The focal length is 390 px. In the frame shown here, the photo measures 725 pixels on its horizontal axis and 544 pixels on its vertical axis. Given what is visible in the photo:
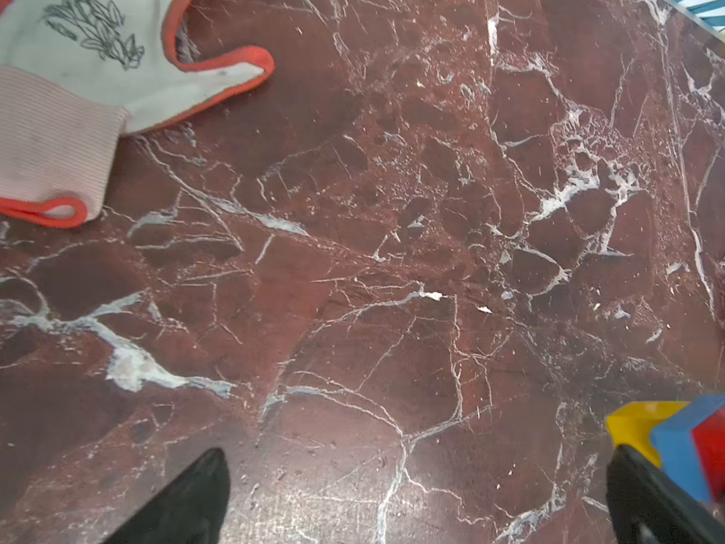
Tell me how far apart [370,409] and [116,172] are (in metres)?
0.215

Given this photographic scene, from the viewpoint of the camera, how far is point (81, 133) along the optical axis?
223mm

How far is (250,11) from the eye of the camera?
0.898 feet

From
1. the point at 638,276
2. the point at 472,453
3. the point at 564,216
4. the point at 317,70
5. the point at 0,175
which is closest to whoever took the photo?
the point at 0,175

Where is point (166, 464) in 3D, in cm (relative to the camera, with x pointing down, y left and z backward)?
(10.2, 11.0, -24.9)

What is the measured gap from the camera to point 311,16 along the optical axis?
0.944 ft

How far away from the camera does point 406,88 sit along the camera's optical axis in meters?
0.311

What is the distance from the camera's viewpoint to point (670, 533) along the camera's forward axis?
6.9 cm

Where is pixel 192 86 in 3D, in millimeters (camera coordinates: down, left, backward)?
(-107, 102, -247)

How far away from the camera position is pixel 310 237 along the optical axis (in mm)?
281

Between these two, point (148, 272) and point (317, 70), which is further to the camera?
point (317, 70)

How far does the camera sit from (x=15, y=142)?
217mm

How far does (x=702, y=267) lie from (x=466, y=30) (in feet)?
1.357

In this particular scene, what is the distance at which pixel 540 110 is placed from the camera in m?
0.360

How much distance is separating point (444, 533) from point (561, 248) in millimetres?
255

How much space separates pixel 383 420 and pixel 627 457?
222 mm

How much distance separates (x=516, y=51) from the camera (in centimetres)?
35.3

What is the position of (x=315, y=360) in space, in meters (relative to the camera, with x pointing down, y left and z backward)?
(0.056, 0.030, -0.278)

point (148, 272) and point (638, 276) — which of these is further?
point (638, 276)

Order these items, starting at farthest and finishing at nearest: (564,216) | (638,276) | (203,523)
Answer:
1. (638,276)
2. (564,216)
3. (203,523)

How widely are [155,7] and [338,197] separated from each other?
0.151 metres

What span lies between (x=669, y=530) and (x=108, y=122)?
0.913ft

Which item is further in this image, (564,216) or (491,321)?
(564,216)
